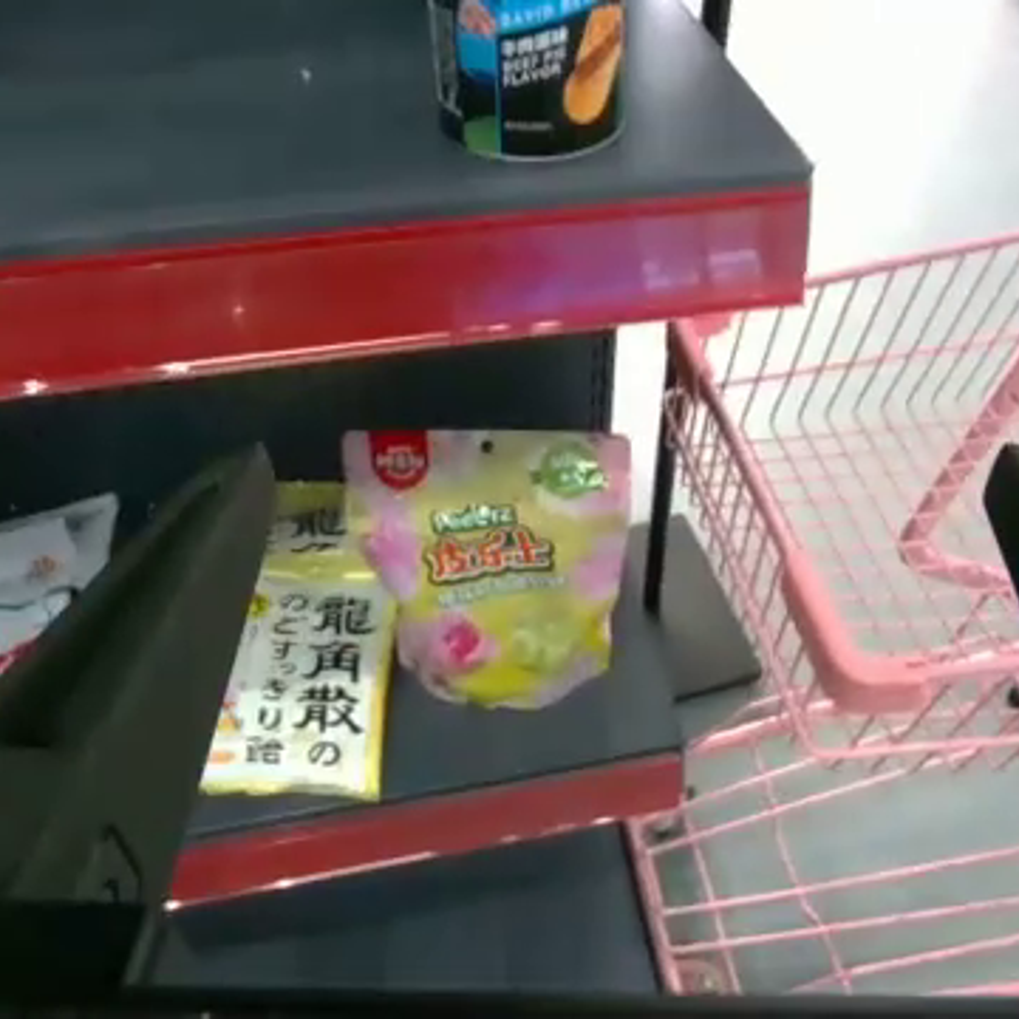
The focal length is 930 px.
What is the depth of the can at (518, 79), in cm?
30.3
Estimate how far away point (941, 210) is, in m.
2.282
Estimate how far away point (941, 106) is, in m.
2.608
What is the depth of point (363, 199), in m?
0.290
